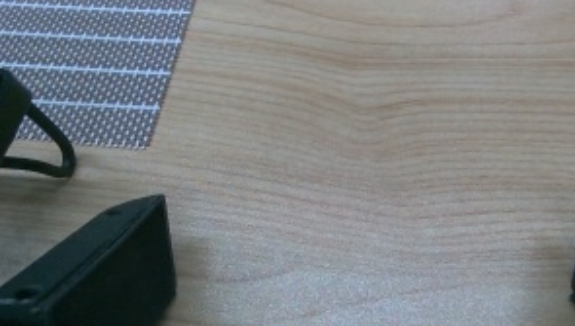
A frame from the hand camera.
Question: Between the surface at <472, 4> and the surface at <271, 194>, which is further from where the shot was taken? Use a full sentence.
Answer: In this photo, of the surface at <271, 194> and the surface at <472, 4>, the more distant one is the surface at <472, 4>.

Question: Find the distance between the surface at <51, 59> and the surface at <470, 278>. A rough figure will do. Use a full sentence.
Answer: The actual distance between the surface at <51, 59> and the surface at <470, 278> is close to 13 cm.

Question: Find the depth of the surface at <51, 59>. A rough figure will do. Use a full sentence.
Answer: The depth at the surface at <51, 59> is 14 cm.

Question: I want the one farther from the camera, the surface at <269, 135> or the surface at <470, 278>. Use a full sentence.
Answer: Of the surface at <269, 135> and the surface at <470, 278>, the camera is farther from the surface at <269, 135>.

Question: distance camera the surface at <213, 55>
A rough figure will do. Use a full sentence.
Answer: The z-distance from the camera to the surface at <213, 55> is 13 cm.

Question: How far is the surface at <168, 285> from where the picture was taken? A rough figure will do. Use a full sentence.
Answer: The camera is separated from the surface at <168, 285> by 9 cm.

